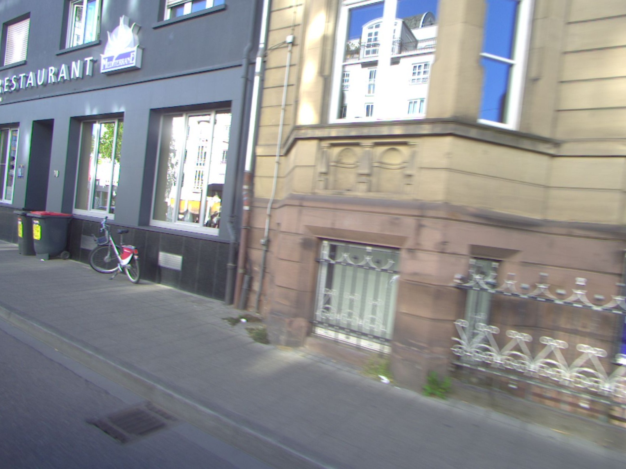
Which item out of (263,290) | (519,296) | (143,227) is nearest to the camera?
(519,296)

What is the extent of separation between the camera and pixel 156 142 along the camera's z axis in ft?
27.7

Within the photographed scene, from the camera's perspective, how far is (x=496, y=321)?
3.99m

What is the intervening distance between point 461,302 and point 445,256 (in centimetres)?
46

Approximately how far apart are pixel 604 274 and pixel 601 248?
0.84 feet

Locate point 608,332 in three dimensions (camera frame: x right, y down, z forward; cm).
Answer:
(291, 93, 361)

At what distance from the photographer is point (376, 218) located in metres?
4.11

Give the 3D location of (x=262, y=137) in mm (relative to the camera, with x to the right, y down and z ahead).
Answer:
(-808, -1518, 6413)

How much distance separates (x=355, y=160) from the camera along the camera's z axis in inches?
180

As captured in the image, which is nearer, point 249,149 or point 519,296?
point 519,296

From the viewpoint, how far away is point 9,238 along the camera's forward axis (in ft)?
38.8

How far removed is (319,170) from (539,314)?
9.51ft

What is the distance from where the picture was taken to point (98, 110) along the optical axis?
9.34m

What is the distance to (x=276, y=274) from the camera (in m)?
5.10

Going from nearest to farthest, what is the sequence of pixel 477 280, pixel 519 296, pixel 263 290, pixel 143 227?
pixel 477 280 < pixel 519 296 < pixel 263 290 < pixel 143 227

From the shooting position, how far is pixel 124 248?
7.46 m

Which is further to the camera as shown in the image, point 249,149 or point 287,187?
point 249,149

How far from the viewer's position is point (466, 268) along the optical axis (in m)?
3.75

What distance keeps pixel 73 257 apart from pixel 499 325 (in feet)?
30.7

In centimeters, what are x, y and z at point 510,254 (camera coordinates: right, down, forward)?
(205, 20, 389)

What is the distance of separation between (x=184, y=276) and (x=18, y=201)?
754 cm

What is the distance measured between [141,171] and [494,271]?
7.08m

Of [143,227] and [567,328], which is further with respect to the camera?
[143,227]
